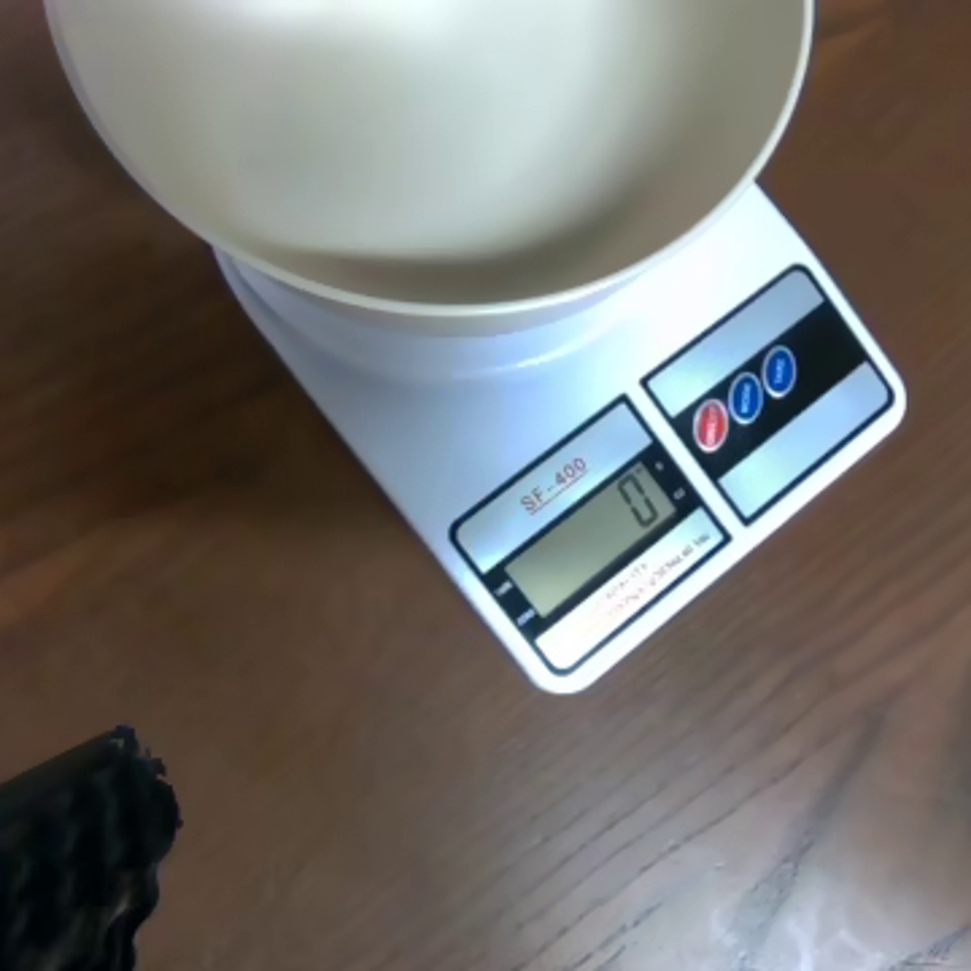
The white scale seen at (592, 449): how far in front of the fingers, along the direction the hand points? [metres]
About 0.169 metres
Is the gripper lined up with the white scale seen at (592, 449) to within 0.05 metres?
Yes
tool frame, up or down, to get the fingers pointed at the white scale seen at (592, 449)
Down
